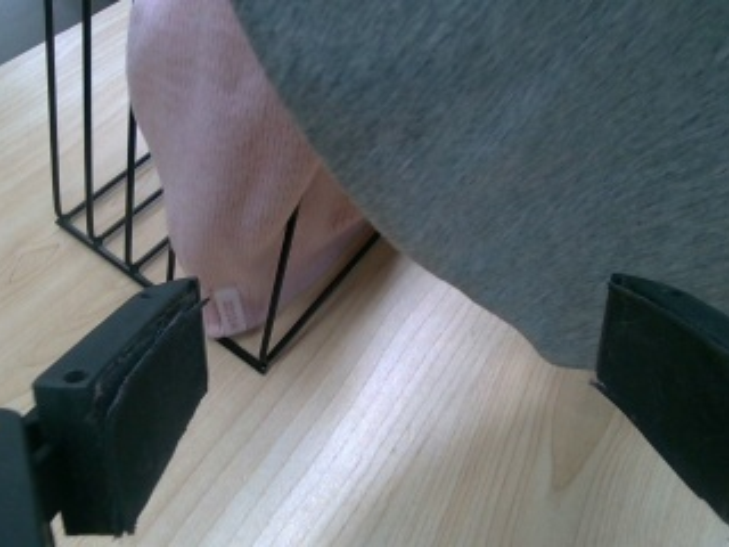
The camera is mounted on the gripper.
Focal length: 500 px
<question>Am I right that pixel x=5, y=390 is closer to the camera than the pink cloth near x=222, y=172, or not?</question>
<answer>no</answer>
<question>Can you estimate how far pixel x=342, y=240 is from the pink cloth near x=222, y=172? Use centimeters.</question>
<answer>roughly 10 cm</answer>
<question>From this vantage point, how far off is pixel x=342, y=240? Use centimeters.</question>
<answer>26 cm, roughly.</answer>
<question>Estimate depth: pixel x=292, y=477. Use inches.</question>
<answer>The camera is 8 in from pixel x=292, y=477.</answer>
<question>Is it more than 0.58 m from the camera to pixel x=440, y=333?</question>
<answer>no</answer>
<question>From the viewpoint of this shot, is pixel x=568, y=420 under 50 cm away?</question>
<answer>yes</answer>
